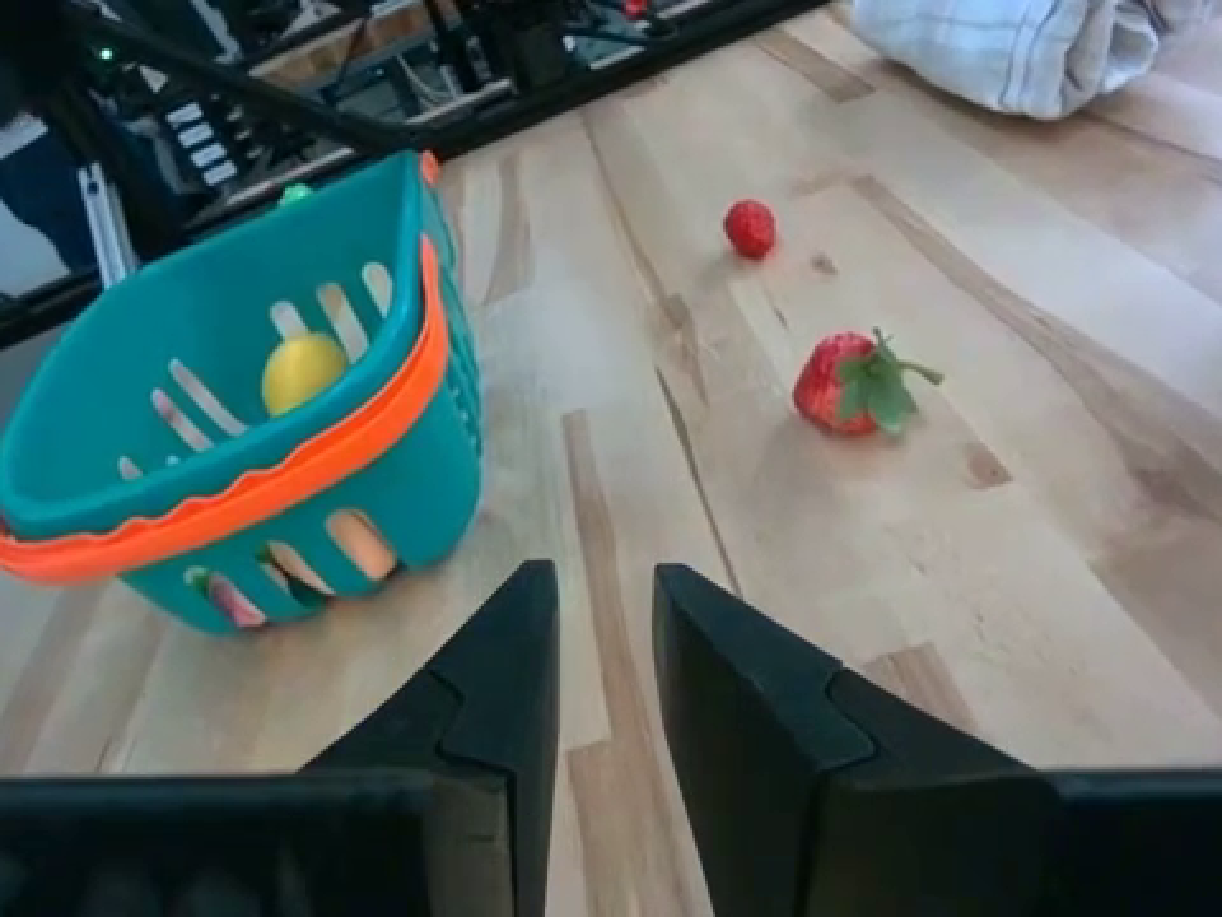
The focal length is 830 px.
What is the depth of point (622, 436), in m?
0.329
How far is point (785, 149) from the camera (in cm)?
47.2
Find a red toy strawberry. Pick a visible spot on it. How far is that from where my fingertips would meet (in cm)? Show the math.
Where the fingertips would meet: at (627, 598), depth ≈ 10.9 cm
Red toy strawberry: at (851, 398), depth ≈ 27.0 cm
Ahead = object depth − fingertip depth = 27.0 − 10.9 = 16.1 cm
Right of the fingertips ≈ 8.9 cm
Down from the fingertips ≈ -3.7 cm
Distance = √(ahead² + right² + down²) = √(16.1² + 8.9² + (-3.7)²) = 18.8 cm
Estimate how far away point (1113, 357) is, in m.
0.267
